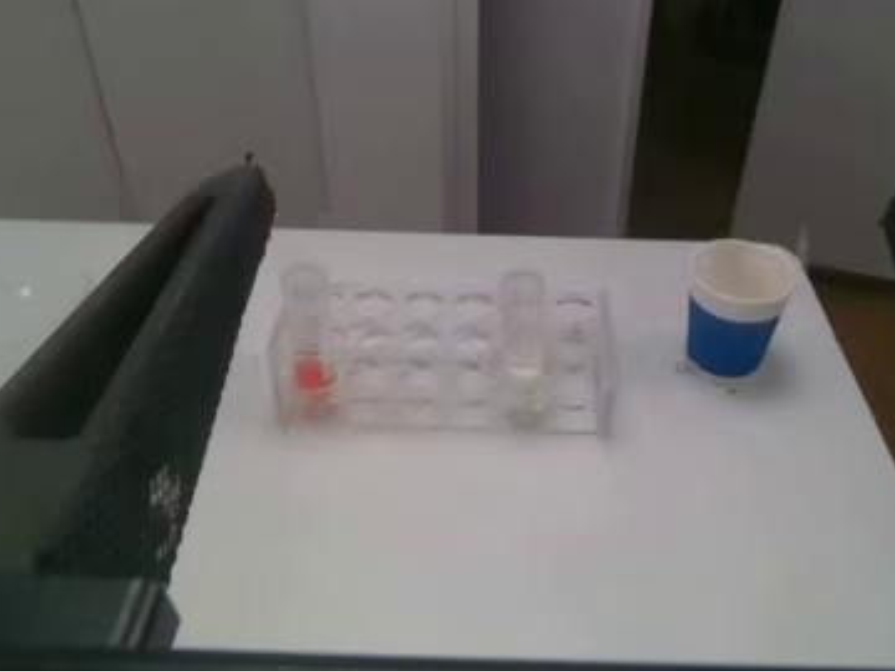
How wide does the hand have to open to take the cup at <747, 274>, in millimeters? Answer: Around 63 mm across.
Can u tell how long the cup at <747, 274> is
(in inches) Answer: My estimate is 4.0 in.
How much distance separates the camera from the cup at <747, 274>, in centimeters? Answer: 60.7 cm.
